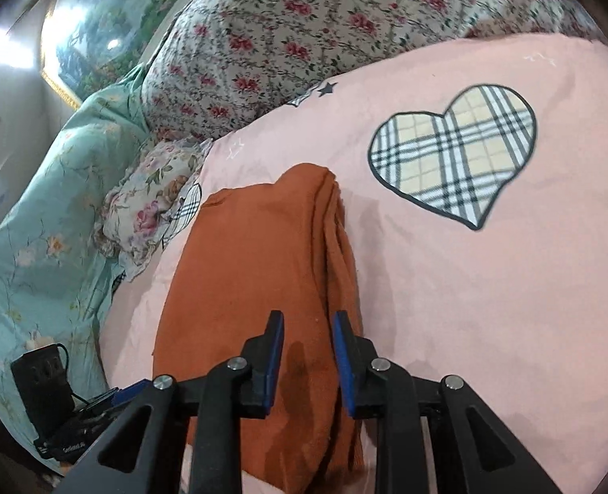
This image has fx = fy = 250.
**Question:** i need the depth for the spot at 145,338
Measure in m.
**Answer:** 0.358 metres

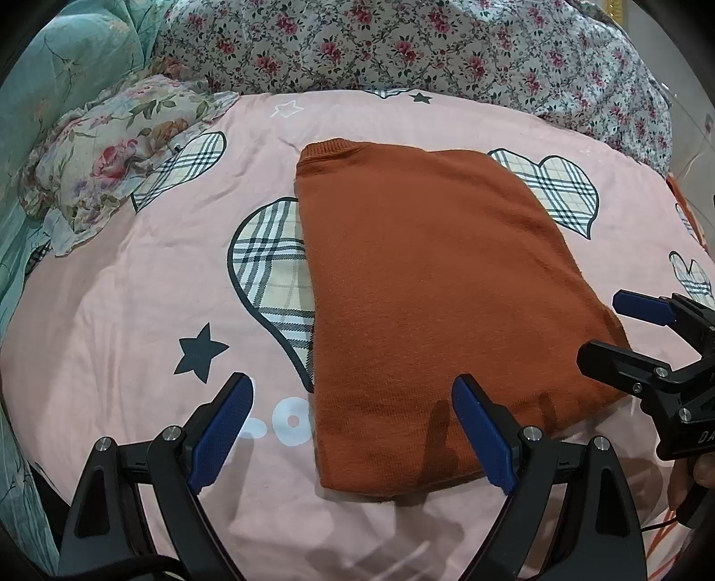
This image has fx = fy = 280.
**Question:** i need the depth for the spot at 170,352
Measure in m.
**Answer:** 0.179 metres

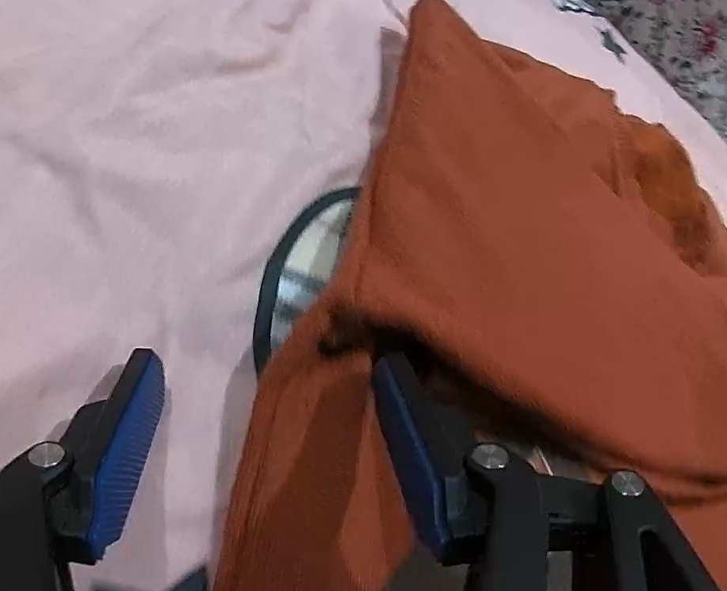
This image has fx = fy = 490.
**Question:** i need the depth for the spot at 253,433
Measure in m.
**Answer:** 0.120 metres

